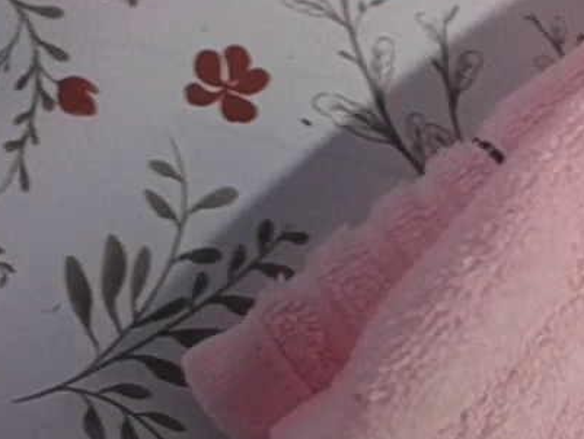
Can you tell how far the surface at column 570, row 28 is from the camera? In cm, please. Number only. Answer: 10.9
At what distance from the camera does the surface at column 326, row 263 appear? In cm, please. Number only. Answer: 9.5
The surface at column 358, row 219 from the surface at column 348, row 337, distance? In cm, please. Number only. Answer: 2.4
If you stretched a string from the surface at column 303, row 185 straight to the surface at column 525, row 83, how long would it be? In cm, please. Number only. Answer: 5.9
